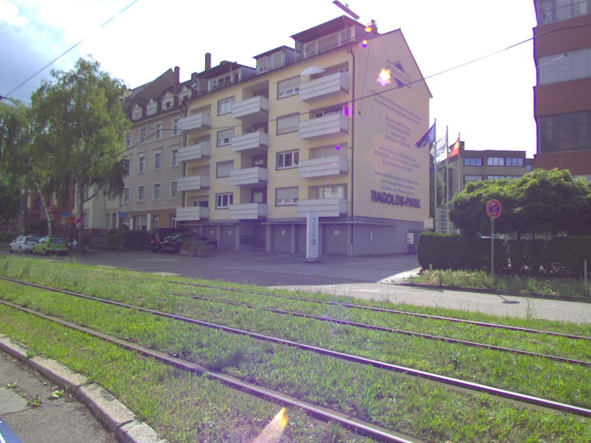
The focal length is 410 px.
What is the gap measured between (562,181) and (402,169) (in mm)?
18587

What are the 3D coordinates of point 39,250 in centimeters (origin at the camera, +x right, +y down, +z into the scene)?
(-2000, 221, 3320)

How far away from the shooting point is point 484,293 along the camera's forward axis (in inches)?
494

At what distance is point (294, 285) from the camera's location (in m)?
13.7

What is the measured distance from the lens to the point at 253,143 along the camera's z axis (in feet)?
109

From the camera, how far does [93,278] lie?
14013 millimetres

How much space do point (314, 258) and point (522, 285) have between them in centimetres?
1281

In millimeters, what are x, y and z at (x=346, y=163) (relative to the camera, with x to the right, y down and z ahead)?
(3532, -3914, 28233)

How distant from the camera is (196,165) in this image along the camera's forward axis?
40036 mm

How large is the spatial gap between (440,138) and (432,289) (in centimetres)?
1009

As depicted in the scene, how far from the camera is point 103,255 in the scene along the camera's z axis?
1332 inches

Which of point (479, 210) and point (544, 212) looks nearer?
point (544, 212)

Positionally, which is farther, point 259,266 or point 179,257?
point 179,257

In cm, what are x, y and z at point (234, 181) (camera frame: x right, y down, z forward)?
(-510, -325, 3458)

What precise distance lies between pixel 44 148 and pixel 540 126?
37392mm

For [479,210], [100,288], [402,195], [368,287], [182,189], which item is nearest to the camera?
[100,288]

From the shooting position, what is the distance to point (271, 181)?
33180mm

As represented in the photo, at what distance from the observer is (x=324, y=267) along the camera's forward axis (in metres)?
21.4

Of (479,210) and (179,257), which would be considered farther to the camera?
(179,257)

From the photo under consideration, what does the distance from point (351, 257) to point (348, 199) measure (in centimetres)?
389

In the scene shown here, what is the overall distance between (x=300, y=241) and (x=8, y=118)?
90.6ft

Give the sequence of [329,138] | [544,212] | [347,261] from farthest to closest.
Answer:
[329,138] > [347,261] > [544,212]

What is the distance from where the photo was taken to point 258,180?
108 ft
